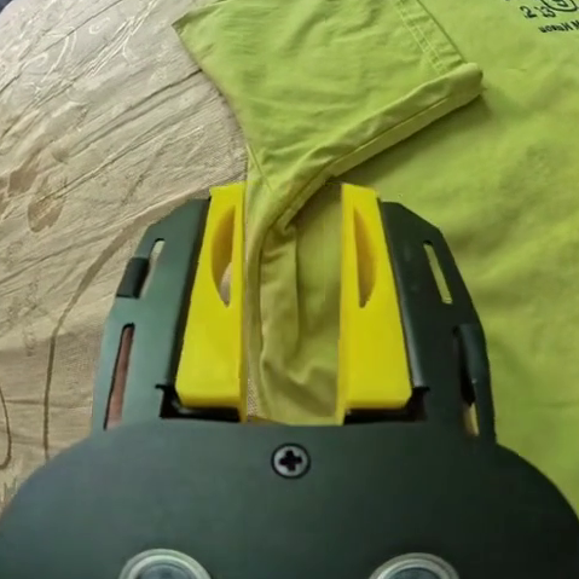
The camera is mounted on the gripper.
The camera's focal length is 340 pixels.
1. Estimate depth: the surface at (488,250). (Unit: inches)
7.4 in.
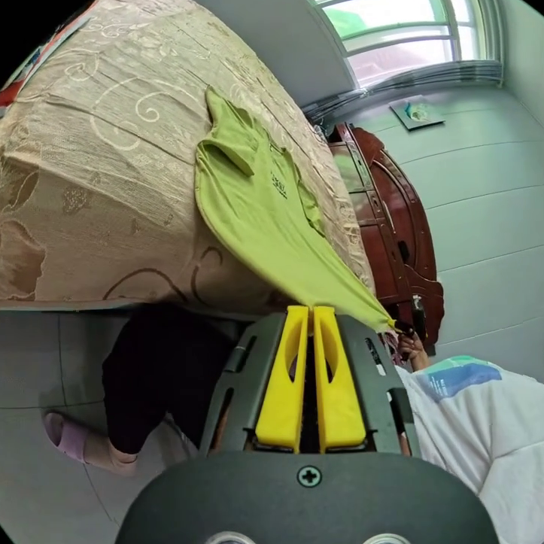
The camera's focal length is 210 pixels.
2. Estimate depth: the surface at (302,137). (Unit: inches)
57.6 in.
